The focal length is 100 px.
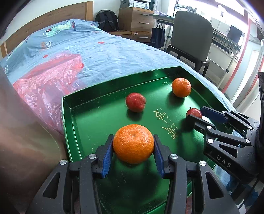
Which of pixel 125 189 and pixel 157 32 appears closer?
pixel 125 189

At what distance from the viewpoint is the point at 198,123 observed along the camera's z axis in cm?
12.5

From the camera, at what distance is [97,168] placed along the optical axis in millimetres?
68

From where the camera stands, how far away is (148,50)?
380 millimetres

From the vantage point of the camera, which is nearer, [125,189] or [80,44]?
[125,189]

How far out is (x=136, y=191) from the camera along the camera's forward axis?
0.336 ft

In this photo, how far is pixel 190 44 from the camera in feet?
2.160

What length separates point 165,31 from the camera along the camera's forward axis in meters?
1.243

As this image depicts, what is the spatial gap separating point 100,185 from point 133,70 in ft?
0.872

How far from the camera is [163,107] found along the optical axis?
0.622 feet

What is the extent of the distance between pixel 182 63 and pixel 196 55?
0.631 meters

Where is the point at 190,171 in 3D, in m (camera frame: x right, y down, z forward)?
(0.047, 0.048, 0.061)

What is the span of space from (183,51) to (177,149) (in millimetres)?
990

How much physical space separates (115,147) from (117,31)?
5.093 feet

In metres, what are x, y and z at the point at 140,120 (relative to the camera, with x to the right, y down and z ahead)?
(0.013, 0.016, 0.169)

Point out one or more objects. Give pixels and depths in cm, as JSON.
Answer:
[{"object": "green tray", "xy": [79, 115], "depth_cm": 16.6}]

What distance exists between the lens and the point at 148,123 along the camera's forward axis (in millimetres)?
166

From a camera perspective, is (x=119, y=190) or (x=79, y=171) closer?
(x=79, y=171)
